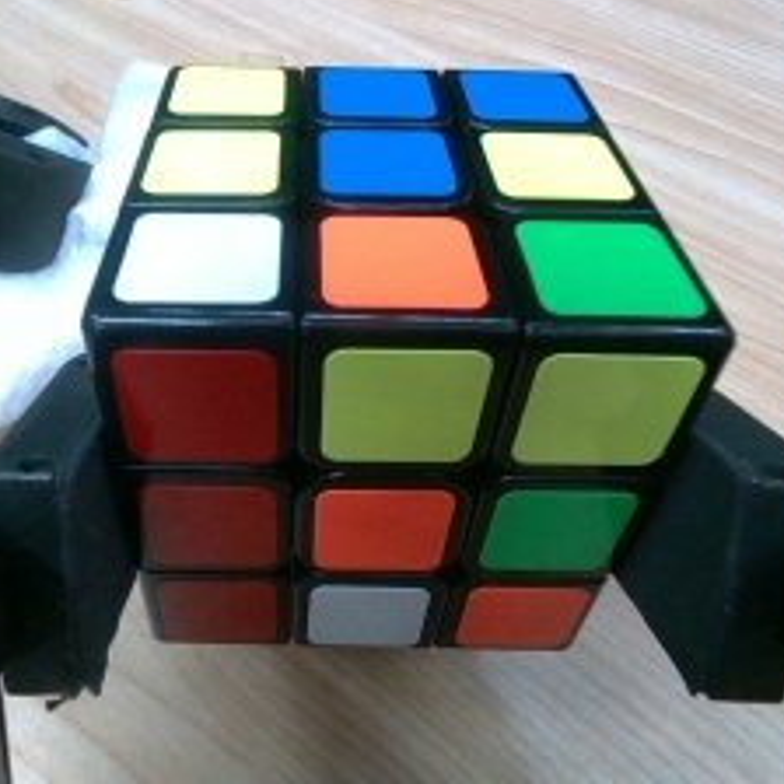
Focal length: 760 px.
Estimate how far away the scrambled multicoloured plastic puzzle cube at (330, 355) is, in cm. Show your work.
Actual size: about 5.2 cm
Edges: (92, 351), (721, 363)
Apparent size = sqrt((721 - 92)^2 + (363 - 351)^2) = 629 px
Distance from the camera = focal length * actual size / apparent size = 760 * 5.2 / 629 = 6.3 cm
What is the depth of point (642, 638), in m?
0.133
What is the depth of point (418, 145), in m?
0.076
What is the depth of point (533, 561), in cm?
8.1
